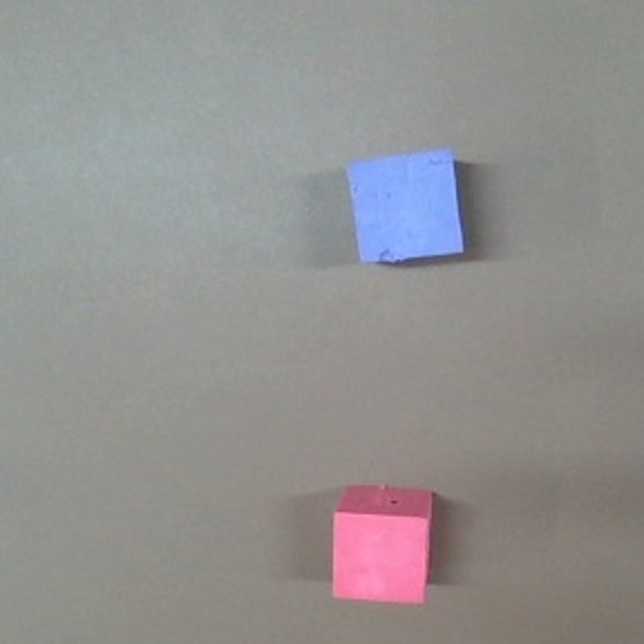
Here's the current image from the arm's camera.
(1) Ranked by vertical place in the image, with rank 1 nearest the top edge, which of the purple-blue cube at (x=401, y=195) or the pinkish-red block at (x=381, y=519) has the lower-numbered rank?
Solution: The purple-blue cube.
(2) In top-left-origin pixel coordinates, would checking whether the y of the purple-blue cube at (x=401, y=195) is below the y of the pinkish-red block at (x=381, y=519) numerically return true?
Solution: Yes.
